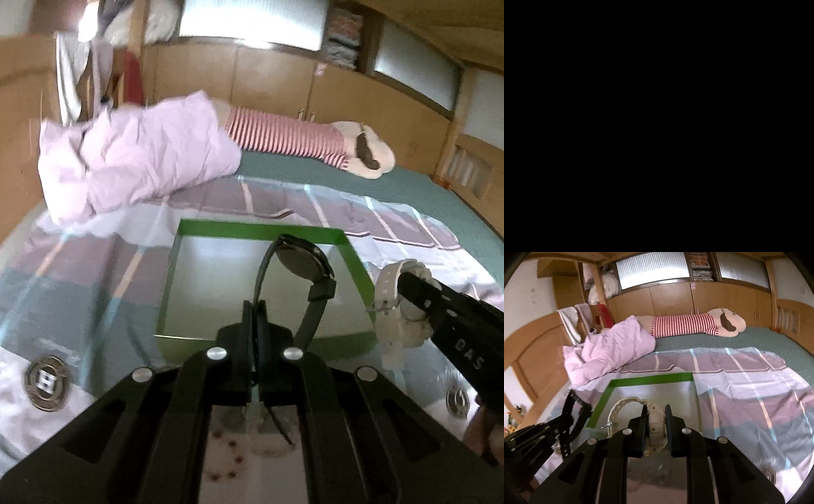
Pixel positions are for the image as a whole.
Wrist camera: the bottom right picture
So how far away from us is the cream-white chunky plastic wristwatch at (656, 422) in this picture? 10 centimetres.
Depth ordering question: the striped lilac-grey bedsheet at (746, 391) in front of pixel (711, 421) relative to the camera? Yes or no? No.
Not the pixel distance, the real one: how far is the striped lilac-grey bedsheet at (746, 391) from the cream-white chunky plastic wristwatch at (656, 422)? 37 centimetres.
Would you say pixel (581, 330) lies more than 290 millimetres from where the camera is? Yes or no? Yes.
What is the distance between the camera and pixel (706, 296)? 87 centimetres.
